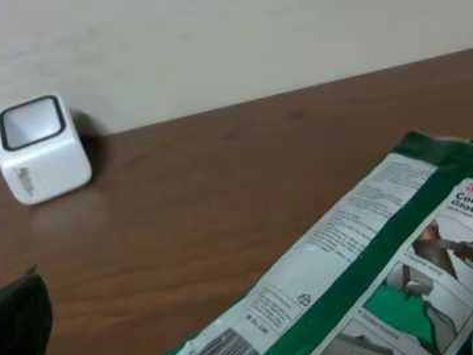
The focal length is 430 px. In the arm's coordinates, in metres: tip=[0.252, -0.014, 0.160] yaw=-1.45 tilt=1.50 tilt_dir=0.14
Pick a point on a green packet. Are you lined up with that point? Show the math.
Green packet: pixel (353, 320)
Where the gripper would land, going straight down: below the picture
Offset right in the picture ≈ 0.027 m
Offset up in the picture ≈ 0.107 m
Picture right, in the arm's axes = (cos(yaw), sin(yaw)) = (cos(-1.45), sin(-1.45)) = (0.121, -0.993)
Picture up, in the arm's axes = (-sin(yaw), cos(yaw)) = (0.993, 0.121)
Move = offset right · picture right + offset up · picture up = 0.027 · (0.121, -0.993) + 0.107 · (0.993, 0.121) = (0.110, -0.014) m
New position = tip + move = (0.252, -0.014) + (0.110, -0.014) = (0.362, -0.028) m
Distance to move = √(0.110² + (-0.014)²) = 0.111 m
Lined up (within 0.02 m)? 0.111 ≥ 0.02, so no
